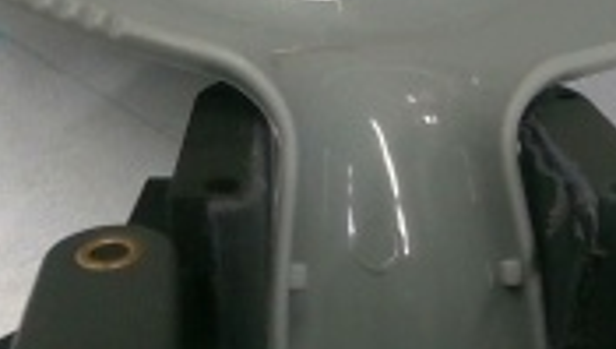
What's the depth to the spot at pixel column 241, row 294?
Approximately 7.9 cm.
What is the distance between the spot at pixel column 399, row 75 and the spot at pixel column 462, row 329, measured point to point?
Best guess: 3.4 cm.
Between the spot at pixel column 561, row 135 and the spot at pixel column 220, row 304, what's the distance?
My estimate is 4.2 cm.
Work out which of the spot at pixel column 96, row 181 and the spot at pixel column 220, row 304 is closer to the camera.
The spot at pixel column 220, row 304 sits closer.
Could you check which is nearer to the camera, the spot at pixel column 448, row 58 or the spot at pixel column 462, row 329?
The spot at pixel column 462, row 329 is closest.
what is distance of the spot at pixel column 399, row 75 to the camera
The spot at pixel column 399, row 75 sits about 9.8 cm away.
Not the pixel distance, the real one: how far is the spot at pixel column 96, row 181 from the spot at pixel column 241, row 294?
Around 4.4 cm.
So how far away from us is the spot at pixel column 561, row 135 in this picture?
Its depth is about 8.5 cm.
